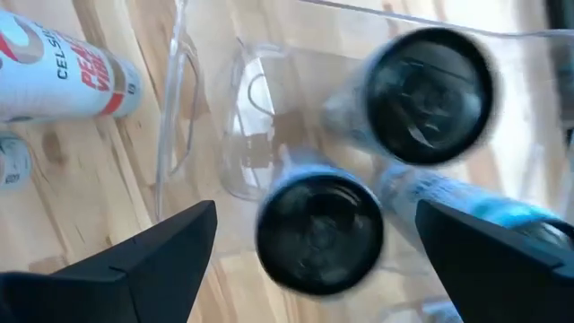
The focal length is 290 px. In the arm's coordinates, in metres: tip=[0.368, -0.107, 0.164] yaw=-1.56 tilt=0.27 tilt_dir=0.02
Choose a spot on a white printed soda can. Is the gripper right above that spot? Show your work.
White printed soda can: at (14, 152)
Spot straight below the gripper: (317, 203)
Error right in the picture ≈ -0.257 m
Error up in the picture ≈ 0.012 m
Picture right, in the arm's axes = (cos(yaw), sin(yaw)) = (cos(-1.56), sin(-1.56)) = (0.011, -1.000)
Picture up, in the arm's axes = (-sin(yaw), cos(yaw)) = (1.000, 0.011)
Move = error right × picture right + error up × picture up = -0.257 × (0.011, -1.000) + 0.012 × (1.000, 0.011) = (0.009, 0.257) m
Goal = tip + move = (0.368, -0.107) + (0.009, 0.257) = (0.377, 0.150) m
Length of the move = √(0.009² + 0.257²) = 0.257 m
Lined up (within 0.02 m)? 0.257 ≥ 0.02, so no
